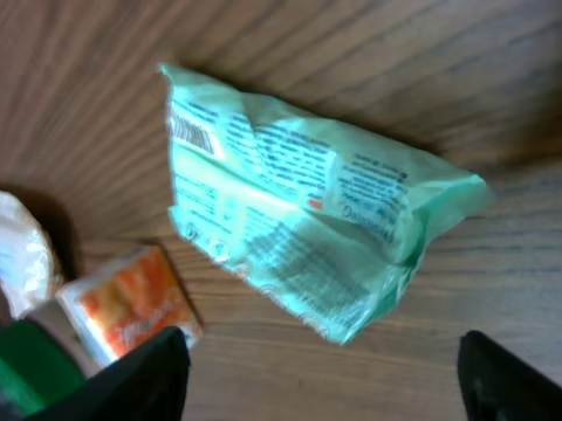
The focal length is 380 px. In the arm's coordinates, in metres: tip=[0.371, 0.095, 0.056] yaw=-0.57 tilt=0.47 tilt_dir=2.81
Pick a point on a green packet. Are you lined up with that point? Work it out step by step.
Green packet: at (316, 204)
Where the gripper would land: (376, 274)
Offset right in the image ~ -0.024 m
Offset up in the image ~ 0.015 m
Image right, in the arm's axes = (cos(yaw), sin(yaw)) = (cos(-0.57), sin(-0.57)) = (0.842, -0.540)
Image up, in the arm's axes = (-sin(yaw), cos(yaw)) = (0.540, 0.842)
Move = offset right * image right + offset up * image up = -0.024 * (0.842, -0.540) + 0.015 * (0.540, 0.842) = (-0.012, 0.026) m
Target = tip + move = (0.371, 0.095) + (-0.012, 0.026) = (0.359, 0.121) m
Length of the move = sqrt((-0.012)**2 + 0.026**2) = 0.029 m
Lined up (within 0.02 m)? 0.029 >= 0.02, so no
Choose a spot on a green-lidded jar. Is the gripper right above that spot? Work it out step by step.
Green-lidded jar: at (33, 368)
Where the gripper would land: (376, 274)
Offset right in the image ~ -0.174 m
Offset up in the image ~ -0.101 m
Image right, in the arm's axes = (cos(yaw), sin(yaw)) = (cos(-0.57), sin(-0.57)) = (0.842, -0.540)
Image up, in the arm's axes = (-sin(yaw), cos(yaw)) = (0.540, 0.842)
Move = offset right * image right + offset up * image up = -0.174 * (0.842, -0.540) + (-0.101) * (0.540, 0.842) = (-0.201, 0.009) m
Target = tip + move = (0.371, 0.095) + (-0.201, 0.009) = (0.170, 0.104) m
Length of the move = sqrt((-0.201)**2 + 0.009**2) = 0.201 m
Lined up (within 0.02 m)? 0.201 >= 0.02, so no
